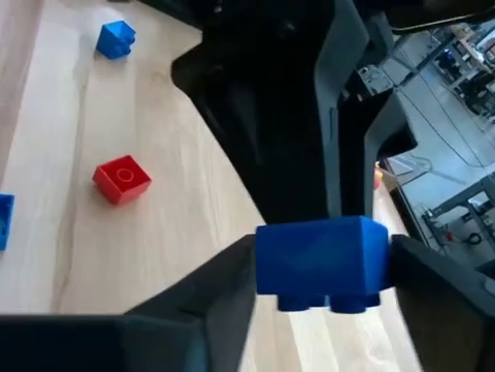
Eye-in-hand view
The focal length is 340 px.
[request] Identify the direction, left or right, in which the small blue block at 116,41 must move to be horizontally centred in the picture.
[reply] right
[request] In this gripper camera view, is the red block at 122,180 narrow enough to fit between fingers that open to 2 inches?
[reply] Yes.
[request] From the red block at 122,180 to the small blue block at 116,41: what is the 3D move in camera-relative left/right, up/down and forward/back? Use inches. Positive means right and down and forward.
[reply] [-2.0, -6.1, +3.4]
